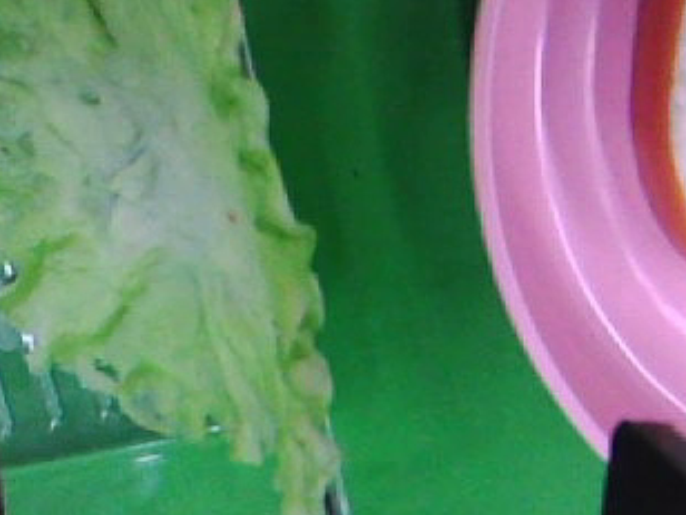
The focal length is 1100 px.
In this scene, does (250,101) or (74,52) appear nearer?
(250,101)

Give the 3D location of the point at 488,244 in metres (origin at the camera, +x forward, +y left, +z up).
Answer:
(0.191, -0.025, 0.002)

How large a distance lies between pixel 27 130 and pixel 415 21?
78mm

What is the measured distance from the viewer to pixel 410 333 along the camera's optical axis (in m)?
0.230

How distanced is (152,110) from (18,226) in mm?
40

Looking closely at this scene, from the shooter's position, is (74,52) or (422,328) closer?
(74,52)

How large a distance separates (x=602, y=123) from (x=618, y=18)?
1.9 centimetres

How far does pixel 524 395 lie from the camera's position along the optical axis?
0.236 metres

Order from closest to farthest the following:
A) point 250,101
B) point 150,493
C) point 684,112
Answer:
point 250,101 → point 684,112 → point 150,493

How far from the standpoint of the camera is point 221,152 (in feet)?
0.485

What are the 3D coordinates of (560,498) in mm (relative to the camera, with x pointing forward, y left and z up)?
(245, -47, -52)

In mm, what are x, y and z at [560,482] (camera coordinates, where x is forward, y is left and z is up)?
(243, -47, -49)

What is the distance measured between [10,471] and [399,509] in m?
0.085

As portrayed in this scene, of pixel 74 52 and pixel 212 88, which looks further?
pixel 74 52

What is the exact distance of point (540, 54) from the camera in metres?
0.196

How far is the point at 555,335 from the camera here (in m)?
0.203

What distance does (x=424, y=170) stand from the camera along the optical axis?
21.8 centimetres

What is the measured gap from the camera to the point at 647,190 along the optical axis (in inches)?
8.31

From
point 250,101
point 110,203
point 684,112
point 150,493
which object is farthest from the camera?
point 150,493

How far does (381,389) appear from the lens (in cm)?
23.5

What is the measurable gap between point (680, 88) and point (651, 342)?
0.172ft

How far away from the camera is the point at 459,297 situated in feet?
0.747

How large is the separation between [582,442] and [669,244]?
1.98 inches
